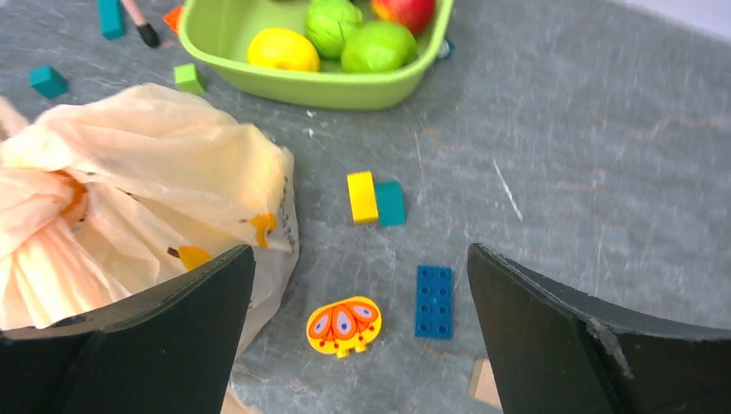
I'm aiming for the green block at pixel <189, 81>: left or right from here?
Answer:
left
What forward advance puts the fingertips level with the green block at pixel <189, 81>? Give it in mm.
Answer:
304 millimetres
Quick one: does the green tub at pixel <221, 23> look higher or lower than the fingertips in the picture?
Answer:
higher
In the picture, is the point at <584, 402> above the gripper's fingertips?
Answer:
no
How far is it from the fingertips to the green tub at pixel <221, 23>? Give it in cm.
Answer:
41.4 centimetres
